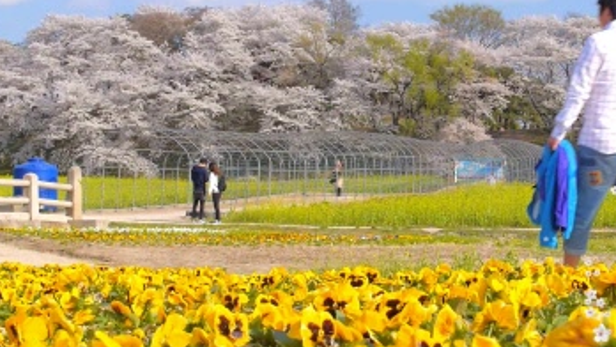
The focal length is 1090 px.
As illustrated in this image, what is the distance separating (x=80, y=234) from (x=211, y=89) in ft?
92.2

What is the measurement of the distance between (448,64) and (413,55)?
4.96 feet

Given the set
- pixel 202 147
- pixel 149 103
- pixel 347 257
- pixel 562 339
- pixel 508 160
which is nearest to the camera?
pixel 562 339

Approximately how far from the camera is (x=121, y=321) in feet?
12.1

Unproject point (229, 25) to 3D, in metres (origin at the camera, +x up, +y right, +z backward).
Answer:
(6.14, -3.26, -45.54)

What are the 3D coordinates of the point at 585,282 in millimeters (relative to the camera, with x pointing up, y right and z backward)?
(-351, 891, -3479)

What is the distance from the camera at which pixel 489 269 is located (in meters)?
4.29

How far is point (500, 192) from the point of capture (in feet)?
71.6

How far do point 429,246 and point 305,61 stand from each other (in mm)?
34411

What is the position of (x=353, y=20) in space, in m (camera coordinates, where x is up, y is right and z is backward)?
(7.33, 2.16, -52.10)

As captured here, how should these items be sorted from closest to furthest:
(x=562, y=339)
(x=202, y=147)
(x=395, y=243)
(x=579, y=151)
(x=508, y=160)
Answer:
(x=562, y=339) → (x=579, y=151) → (x=395, y=243) → (x=202, y=147) → (x=508, y=160)

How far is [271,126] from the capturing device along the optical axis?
137ft

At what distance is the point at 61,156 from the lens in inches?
1625

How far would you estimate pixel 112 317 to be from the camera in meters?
3.93

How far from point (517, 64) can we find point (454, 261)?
39.5 meters

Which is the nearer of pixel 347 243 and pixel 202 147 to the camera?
pixel 347 243

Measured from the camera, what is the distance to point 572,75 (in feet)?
16.7

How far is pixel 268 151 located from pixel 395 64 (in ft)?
55.6

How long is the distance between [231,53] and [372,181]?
49.4 ft

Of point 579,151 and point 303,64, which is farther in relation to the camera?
point 303,64

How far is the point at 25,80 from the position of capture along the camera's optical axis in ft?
138

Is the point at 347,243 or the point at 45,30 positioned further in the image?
the point at 45,30

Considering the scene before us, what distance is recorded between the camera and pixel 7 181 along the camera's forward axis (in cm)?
1902
